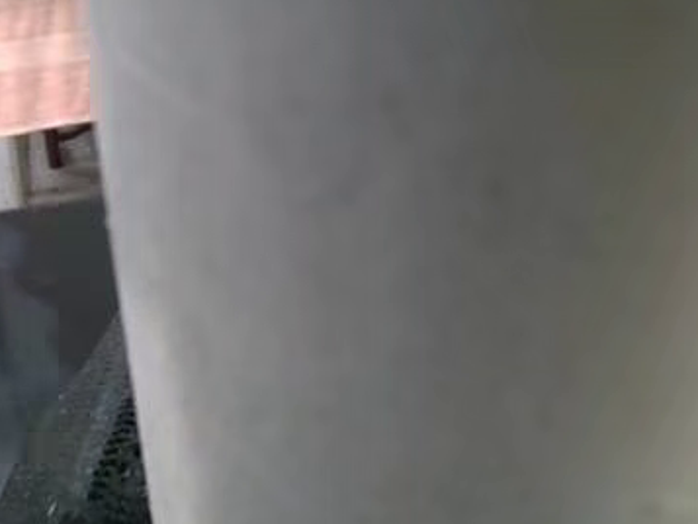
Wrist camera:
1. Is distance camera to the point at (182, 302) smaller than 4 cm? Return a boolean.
false
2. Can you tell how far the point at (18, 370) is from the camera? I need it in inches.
The range from the camera to the point at (18, 370) is 14.6 in.
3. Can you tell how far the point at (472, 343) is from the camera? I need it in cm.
Along the camera's viewing axis, the point at (472, 343) is 4.9 cm out.
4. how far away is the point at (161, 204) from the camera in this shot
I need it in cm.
The point at (161, 204) sits 5.2 cm from the camera.
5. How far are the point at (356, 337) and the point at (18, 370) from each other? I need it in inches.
From the point at (356, 337) to the point at (18, 370) it is 14.2 in.
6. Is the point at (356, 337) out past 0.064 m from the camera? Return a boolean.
false
